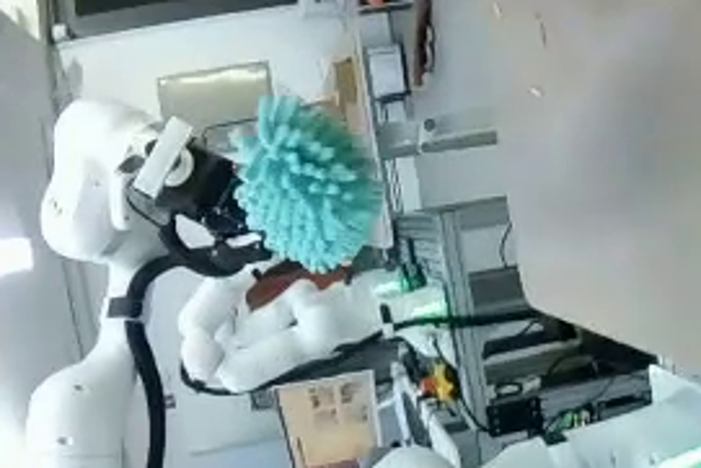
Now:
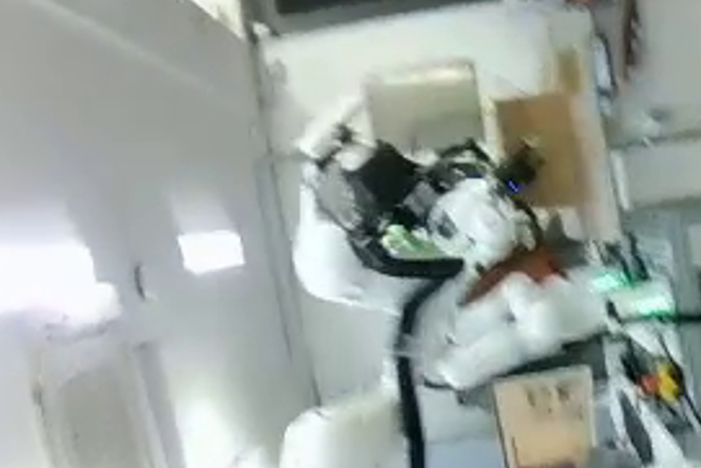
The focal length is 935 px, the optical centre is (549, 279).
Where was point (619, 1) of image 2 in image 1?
[415, 7]
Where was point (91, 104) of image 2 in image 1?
out of view
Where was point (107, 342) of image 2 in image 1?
out of view
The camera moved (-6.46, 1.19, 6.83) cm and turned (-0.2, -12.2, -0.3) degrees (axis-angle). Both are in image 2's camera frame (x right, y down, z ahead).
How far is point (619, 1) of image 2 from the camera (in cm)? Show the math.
Match in image 1: (415, 7)
Lens distortion: too large to triangulate
Depth by eye: about 576.4 cm
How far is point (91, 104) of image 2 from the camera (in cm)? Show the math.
Match in image 1: out of view, so can't triangulate
Depth by eye: about 321.0 cm
